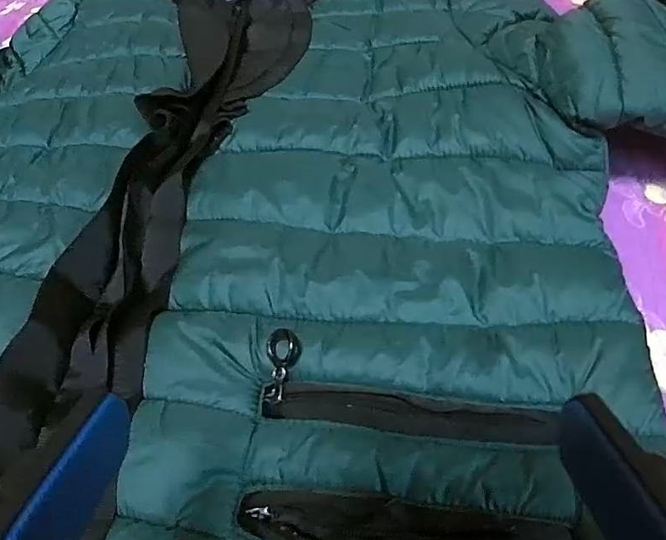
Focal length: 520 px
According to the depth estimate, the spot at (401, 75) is 28.6 cm from the camera.
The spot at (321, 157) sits 25.4 cm from the camera.
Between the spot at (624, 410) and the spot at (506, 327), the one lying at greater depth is the spot at (506, 327).
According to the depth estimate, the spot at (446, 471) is 15.9 cm from the camera.
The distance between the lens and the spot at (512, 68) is 26.0 cm.
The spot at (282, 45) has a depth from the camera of 32.1 cm.
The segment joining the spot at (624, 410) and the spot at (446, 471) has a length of 7.0 cm.
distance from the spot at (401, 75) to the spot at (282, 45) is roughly 8.9 cm
